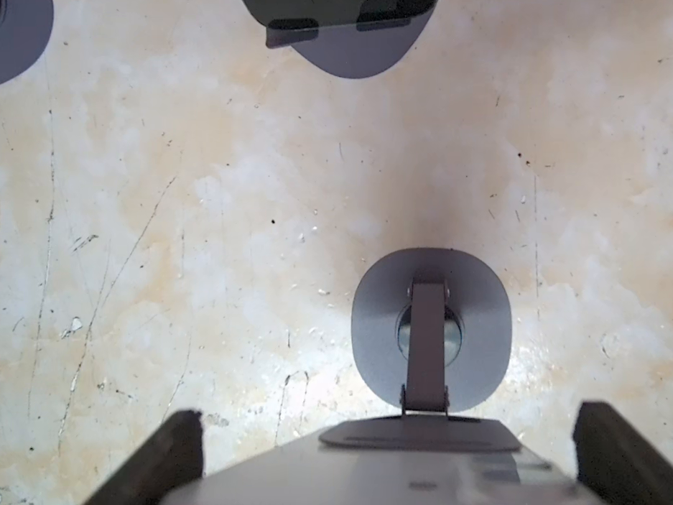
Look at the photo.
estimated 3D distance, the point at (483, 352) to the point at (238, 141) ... 0.162 meters
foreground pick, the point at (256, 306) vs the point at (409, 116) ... the point at (409, 116)
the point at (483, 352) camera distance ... 0.253 meters
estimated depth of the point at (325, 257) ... 0.257 meters
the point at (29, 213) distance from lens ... 0.285 meters
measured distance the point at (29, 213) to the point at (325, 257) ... 0.166 meters
